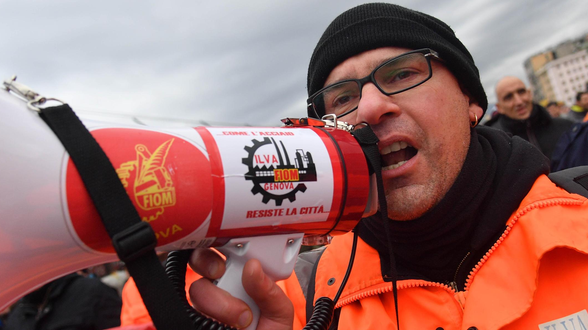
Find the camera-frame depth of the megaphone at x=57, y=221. 32.1 centimeters.
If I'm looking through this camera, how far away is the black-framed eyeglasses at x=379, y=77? 53.7 centimeters.
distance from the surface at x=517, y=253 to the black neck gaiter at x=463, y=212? roughly 6.5 centimeters
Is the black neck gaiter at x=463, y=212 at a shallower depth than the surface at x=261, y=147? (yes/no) no
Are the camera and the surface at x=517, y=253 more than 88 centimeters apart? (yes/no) no
